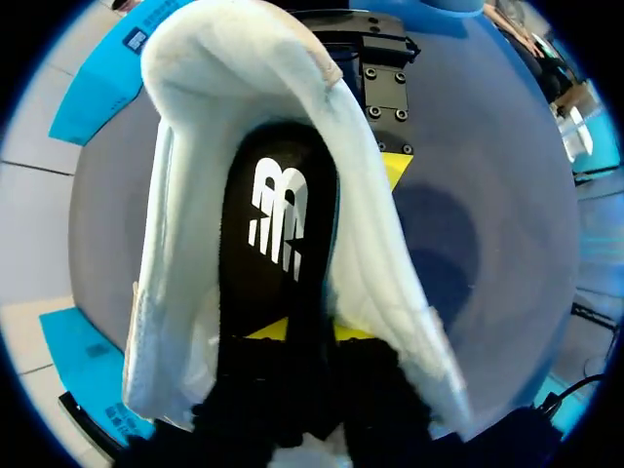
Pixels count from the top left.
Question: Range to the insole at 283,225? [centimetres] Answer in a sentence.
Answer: The range from the camera to the insole at 283,225 is 10.5 cm.

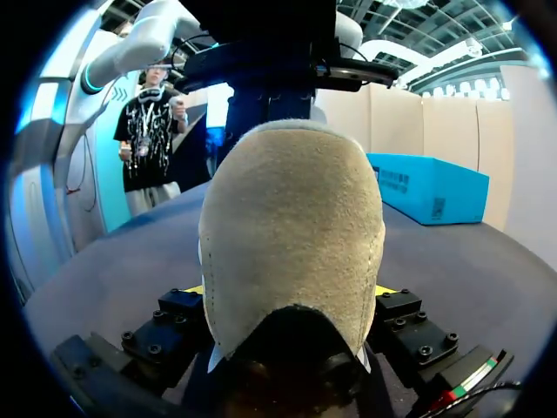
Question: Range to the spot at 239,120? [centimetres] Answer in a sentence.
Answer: The range from the camera to the spot at 239,120 is 8.6 cm.

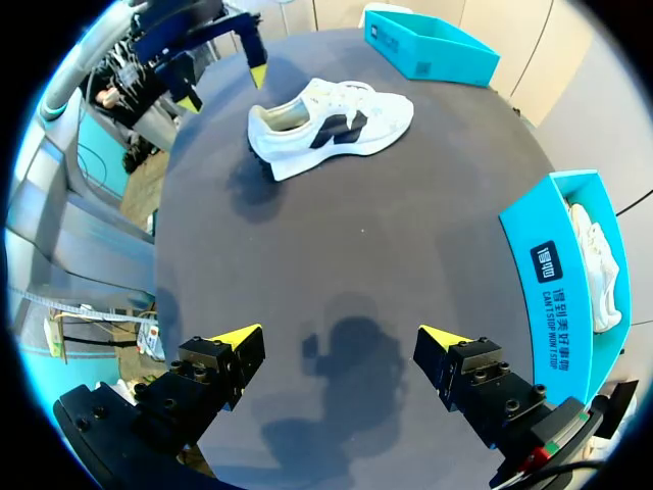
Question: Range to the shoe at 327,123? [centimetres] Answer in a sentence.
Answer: The range from the camera to the shoe at 327,123 is 26.0 cm.

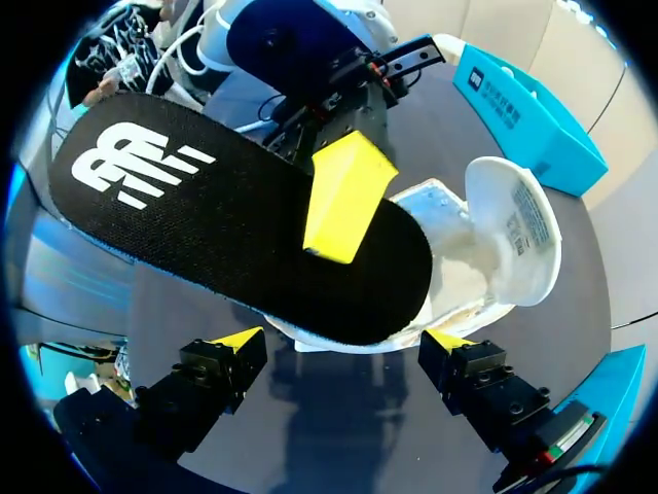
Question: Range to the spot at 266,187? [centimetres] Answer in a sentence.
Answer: The range from the camera to the spot at 266,187 is 6.4 cm.

